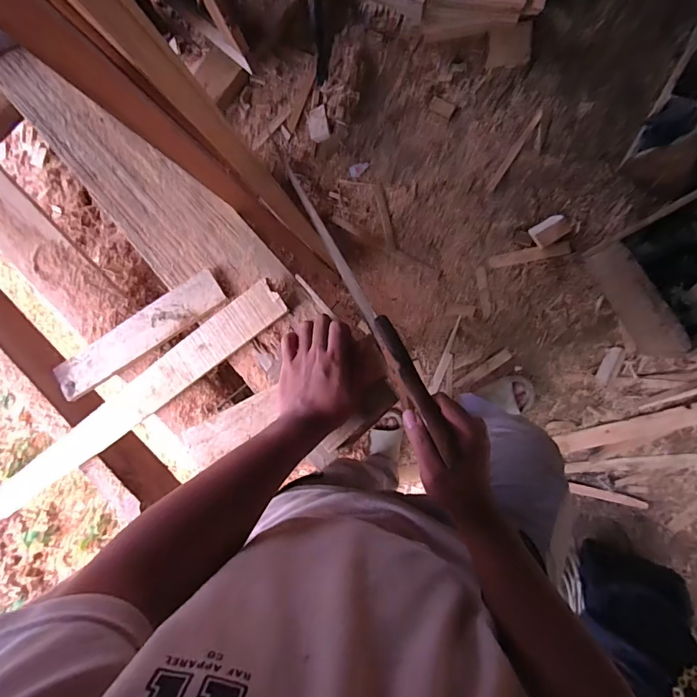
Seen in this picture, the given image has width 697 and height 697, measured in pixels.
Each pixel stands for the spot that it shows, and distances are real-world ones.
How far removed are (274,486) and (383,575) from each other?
0.151 meters

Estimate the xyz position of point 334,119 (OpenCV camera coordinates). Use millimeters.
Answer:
(-43, -710, 1257)

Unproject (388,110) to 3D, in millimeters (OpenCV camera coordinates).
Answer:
(124, -743, 1264)

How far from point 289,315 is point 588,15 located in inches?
53.09

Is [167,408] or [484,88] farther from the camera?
[484,88]

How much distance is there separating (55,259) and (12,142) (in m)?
0.903

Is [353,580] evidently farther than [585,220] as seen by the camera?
No

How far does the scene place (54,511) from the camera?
191.8 centimetres

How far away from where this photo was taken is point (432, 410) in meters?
0.408

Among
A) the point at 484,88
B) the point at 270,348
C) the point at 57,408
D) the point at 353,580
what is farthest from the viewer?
the point at 484,88

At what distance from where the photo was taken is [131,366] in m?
0.617

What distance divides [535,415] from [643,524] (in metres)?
0.395

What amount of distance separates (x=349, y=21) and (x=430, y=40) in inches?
10.13

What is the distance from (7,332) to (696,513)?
5.343ft

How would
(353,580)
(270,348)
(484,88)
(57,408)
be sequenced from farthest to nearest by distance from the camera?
(484,88)
(57,408)
(270,348)
(353,580)

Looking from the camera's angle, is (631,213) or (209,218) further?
(631,213)

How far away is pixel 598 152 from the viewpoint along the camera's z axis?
1.170 metres

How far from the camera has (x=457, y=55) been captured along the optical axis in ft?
4.013

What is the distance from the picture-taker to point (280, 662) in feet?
0.764

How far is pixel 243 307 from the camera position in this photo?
0.559 m

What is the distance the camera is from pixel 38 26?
0.954 ft

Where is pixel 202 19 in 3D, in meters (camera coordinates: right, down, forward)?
(-0.471, -1.061, 1.305)

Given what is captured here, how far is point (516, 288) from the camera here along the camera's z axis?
119.5cm
